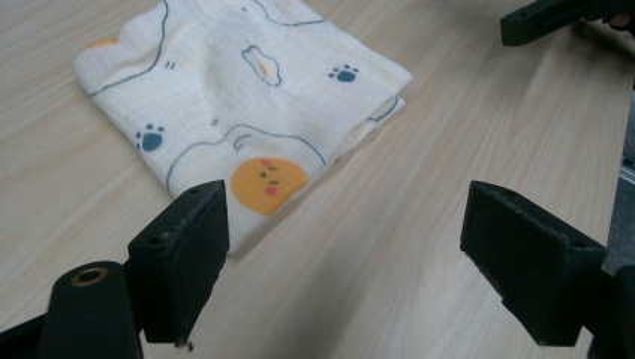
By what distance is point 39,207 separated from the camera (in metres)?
0.15

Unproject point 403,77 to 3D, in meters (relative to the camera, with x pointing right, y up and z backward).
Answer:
(0.053, 0.064, -0.202)

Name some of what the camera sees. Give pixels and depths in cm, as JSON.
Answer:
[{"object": "cloth", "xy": [238, 96], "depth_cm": 17.5}]

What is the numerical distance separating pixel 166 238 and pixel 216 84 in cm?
13.4

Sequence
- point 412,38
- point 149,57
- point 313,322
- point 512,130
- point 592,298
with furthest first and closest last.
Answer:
point 412,38 → point 512,130 → point 149,57 → point 313,322 → point 592,298

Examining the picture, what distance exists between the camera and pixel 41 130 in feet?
0.56

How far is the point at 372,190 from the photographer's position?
0.18 m

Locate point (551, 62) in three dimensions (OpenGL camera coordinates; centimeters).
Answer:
(18.5, 9.3, -25.4)

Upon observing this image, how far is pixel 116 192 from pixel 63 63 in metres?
0.10

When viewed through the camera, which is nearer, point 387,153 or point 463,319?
point 463,319

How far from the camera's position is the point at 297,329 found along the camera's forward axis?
5.42 inches

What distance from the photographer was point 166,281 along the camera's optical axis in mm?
65

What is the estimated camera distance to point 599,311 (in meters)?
0.06

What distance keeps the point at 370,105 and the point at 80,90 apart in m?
0.17

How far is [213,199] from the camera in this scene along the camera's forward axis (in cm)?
8.7

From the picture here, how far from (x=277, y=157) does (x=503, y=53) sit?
20.7 centimetres

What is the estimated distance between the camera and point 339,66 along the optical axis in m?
0.20

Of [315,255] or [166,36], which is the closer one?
[315,255]
